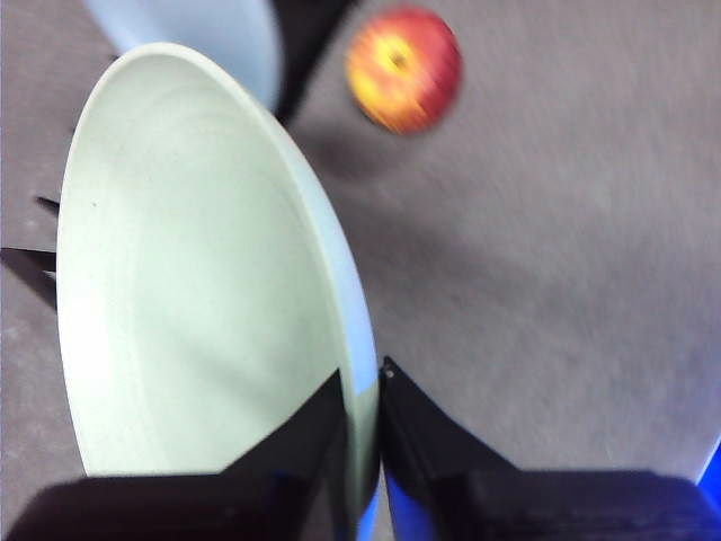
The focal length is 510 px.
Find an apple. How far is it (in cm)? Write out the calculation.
Position in the image: (403, 56)
Opposite edges: (355, 98), (455, 41)
Span in the image = sqrt((455 - 355)**2 + (98 - 41)**2) = 115 px
Real span ~ 6.8 cm
Distance from the camera = focal length * real span / span in the image = 510 * 6.8 / 115 = 30.2 cm
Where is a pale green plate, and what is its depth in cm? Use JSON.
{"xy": [211, 303], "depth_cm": 19.3}
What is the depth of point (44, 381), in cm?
45.5
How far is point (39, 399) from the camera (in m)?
0.454
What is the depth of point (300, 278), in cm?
15.5
